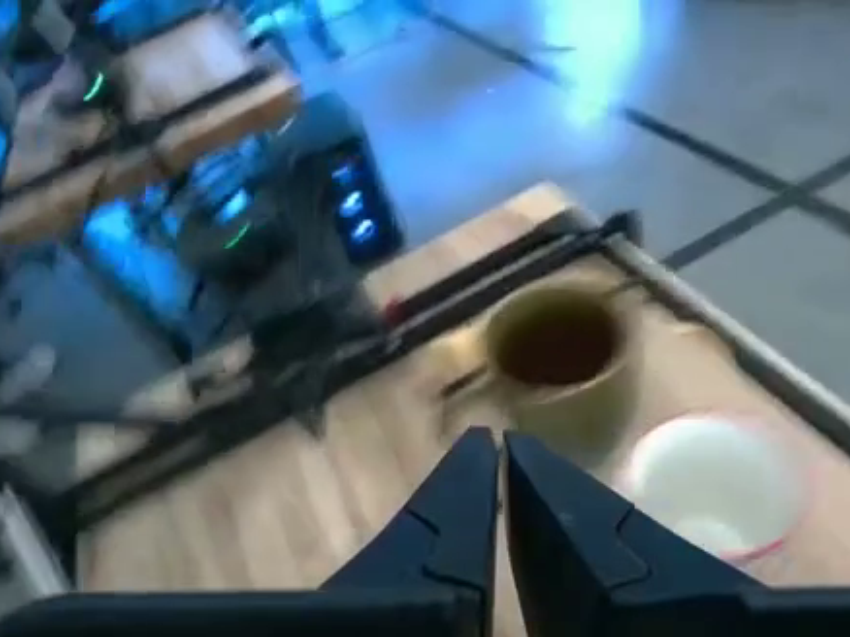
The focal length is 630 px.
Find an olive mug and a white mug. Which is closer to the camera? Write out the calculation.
Olive mug: at (563, 354), depth ≈ 44.6 cm
White mug: at (719, 482), depth ≈ 31.4 cm
Depths: 31.4 < 44.6
Answer: white mug
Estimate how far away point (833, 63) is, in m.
2.562
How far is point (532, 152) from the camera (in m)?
2.699
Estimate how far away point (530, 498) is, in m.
0.084
